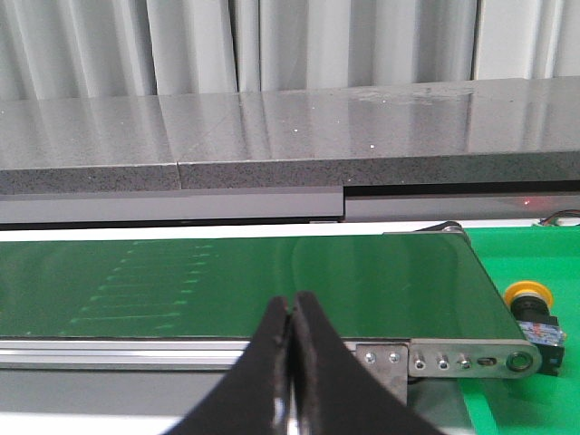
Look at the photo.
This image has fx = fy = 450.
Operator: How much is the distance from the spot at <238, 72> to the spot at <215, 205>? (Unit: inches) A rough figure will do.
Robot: 26in
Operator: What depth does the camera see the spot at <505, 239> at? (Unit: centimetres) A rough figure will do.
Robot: 50cm
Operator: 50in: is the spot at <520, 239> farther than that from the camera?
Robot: nope
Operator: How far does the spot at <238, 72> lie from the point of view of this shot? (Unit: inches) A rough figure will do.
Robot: 47in
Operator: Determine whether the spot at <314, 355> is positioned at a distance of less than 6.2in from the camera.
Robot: yep
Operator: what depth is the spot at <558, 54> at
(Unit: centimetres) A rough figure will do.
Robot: 108cm
